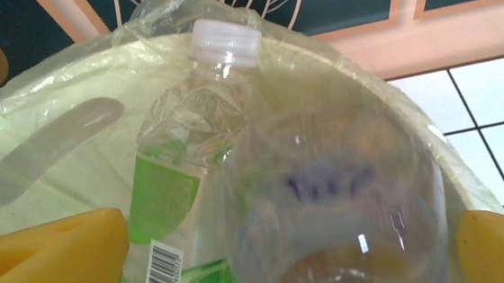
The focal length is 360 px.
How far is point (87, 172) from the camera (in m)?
0.240
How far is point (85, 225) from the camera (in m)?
0.080
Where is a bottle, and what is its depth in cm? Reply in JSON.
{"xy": [176, 269], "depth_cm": 14.9}
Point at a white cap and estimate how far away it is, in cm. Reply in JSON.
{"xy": [219, 41], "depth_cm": 16.6}
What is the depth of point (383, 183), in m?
0.117
